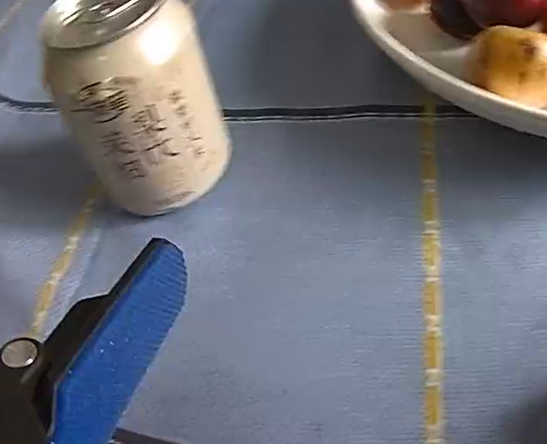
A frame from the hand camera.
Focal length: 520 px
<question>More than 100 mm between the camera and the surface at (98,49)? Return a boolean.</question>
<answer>True</answer>
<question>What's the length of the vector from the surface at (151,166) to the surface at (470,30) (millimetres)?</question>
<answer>169 mm.</answer>
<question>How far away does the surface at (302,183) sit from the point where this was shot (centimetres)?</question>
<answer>23 cm.</answer>
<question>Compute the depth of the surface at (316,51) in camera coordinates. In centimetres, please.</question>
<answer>28 cm.</answer>
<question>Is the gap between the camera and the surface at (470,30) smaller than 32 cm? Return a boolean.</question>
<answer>True</answer>
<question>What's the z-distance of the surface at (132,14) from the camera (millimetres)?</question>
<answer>173 mm.</answer>
